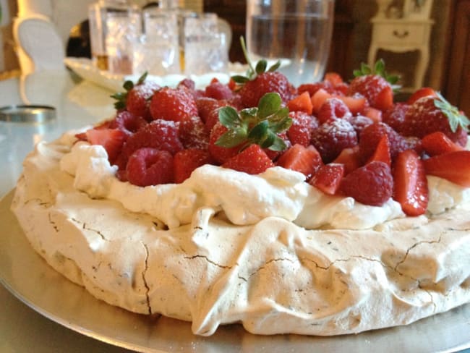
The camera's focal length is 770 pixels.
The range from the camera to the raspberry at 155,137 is 38.0 centimeters.
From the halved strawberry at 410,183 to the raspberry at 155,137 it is 12.4 centimeters.
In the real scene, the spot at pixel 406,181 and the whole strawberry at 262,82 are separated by 9.7 centimeters, point to point.
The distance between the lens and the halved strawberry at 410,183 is 35.8 centimeters.
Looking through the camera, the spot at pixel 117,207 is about 35.8 centimeters away.
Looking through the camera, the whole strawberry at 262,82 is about 40.7 centimeters away.
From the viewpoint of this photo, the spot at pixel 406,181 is 35.7 centimeters away.
